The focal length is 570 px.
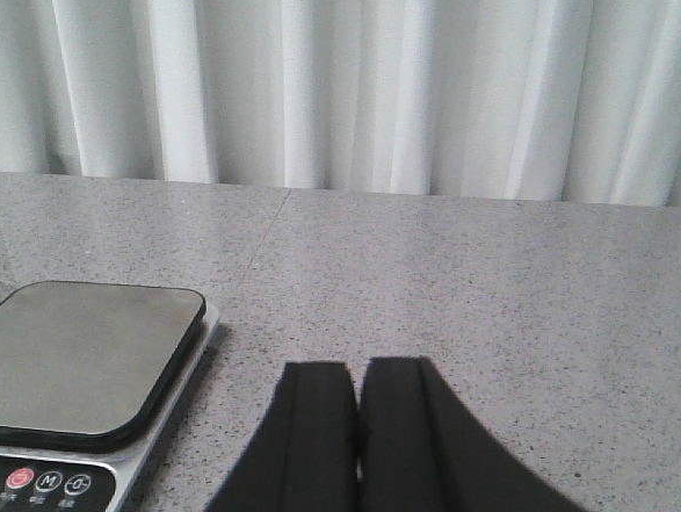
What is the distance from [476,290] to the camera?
0.49 meters

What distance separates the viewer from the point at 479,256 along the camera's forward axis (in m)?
0.54

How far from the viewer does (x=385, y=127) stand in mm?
672

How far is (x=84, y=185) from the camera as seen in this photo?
0.69 m

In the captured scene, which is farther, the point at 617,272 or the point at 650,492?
the point at 617,272

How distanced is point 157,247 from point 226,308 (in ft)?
0.44

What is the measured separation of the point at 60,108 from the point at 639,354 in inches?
28.16

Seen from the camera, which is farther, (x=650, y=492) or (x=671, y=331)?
(x=671, y=331)

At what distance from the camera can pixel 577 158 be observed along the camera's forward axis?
0.68 m

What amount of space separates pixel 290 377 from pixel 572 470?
273 millimetres

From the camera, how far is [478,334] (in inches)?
16.92

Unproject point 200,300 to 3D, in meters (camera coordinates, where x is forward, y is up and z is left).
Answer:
(0.396, -0.030, 0.097)

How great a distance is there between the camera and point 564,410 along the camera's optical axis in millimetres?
360

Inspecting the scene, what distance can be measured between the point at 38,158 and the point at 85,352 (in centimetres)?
51.2

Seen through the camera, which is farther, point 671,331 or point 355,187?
point 355,187

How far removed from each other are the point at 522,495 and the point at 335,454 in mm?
25

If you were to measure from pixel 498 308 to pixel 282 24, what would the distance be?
38.7cm

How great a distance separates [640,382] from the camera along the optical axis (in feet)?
1.26

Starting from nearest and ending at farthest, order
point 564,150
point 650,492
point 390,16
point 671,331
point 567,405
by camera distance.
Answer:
point 650,492, point 567,405, point 671,331, point 390,16, point 564,150

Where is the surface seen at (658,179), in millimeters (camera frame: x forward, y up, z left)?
(661, 88, -366)

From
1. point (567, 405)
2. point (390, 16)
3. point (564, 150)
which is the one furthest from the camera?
point (564, 150)

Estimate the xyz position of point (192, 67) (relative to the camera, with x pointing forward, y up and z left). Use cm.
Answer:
(66.3, 21.8, 17.2)

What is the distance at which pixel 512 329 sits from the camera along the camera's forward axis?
1.433 ft
